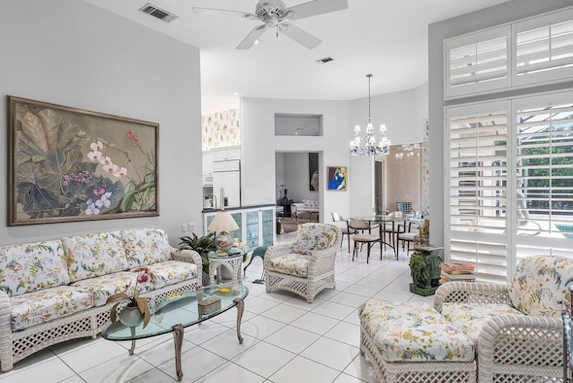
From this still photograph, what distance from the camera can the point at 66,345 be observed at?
9.34 ft

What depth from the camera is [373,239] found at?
589 cm

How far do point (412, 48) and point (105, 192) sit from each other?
5001mm

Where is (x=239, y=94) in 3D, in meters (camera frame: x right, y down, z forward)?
(-1.14, -2.32, 7.48)

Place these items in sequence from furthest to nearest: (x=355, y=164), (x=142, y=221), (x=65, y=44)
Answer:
(x=355, y=164)
(x=142, y=221)
(x=65, y=44)

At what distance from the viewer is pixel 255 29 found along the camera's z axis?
10.2 ft

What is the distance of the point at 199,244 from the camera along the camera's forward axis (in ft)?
14.4

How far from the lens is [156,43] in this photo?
435 centimetres

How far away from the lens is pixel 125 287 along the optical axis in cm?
310

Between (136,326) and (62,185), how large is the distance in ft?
6.62

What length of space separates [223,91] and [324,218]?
399cm

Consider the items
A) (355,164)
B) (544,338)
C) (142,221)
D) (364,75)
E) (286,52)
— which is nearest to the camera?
(544,338)

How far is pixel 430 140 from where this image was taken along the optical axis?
4.19 meters

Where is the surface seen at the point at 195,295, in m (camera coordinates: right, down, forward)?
(-0.89, 1.02, 3.02)

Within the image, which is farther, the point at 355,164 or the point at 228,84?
the point at 355,164

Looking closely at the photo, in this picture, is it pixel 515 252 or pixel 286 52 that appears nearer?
pixel 515 252

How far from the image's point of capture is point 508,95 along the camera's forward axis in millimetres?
3617

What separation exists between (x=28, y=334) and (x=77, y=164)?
180cm

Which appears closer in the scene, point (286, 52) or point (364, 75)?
point (286, 52)

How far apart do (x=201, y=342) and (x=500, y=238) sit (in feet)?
11.4

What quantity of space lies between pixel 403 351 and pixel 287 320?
1.64 meters

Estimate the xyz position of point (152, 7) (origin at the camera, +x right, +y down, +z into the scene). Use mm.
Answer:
(-1603, -2205, 3728)

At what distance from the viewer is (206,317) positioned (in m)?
2.51
